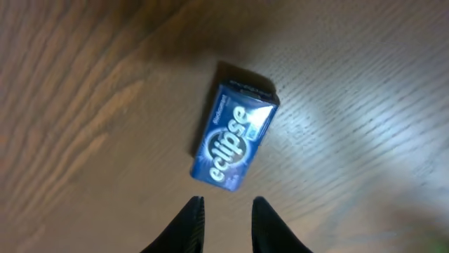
Prompt: The blue Eclipse box at pixel (245, 105) sits on which side of the fingers, left or right?
1. right
2. left
Response: 1. right

Prompt: vertical distance from gripper axis to the blue Eclipse box at pixel (245, 105) (gripper frame)?
1. up: 2 centimeters
2. down: 2 centimeters
Response: 1. up: 2 centimeters

Prompt: Is the blue Eclipse box at pixel (245, 105) beyond where the jaws end up after a 2.5 centimeters advance along their pointing direction?
1. No
2. Yes
Response: 2. Yes

